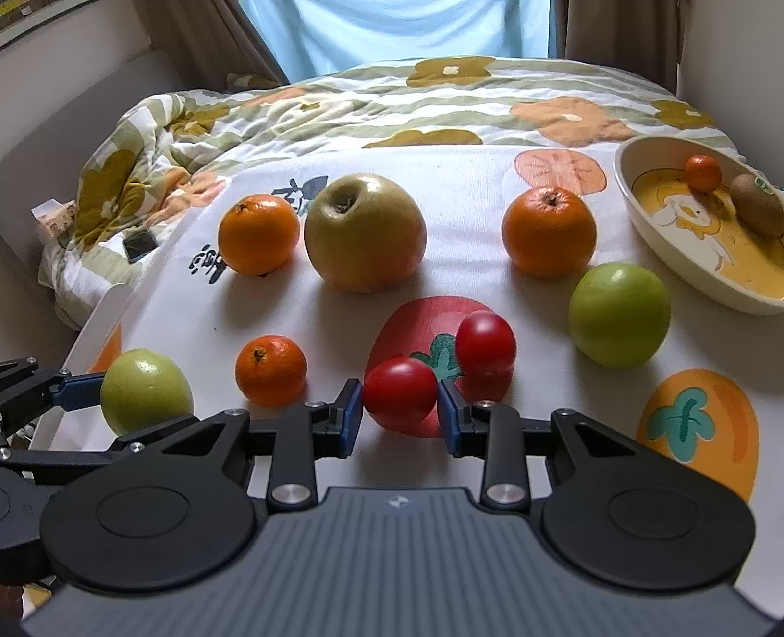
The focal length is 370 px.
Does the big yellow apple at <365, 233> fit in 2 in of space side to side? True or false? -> false
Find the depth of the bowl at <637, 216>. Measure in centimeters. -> about 19.3 cm
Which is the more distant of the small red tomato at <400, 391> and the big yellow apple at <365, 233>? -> the big yellow apple
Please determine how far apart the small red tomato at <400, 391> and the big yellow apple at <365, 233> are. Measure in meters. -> about 0.094 m
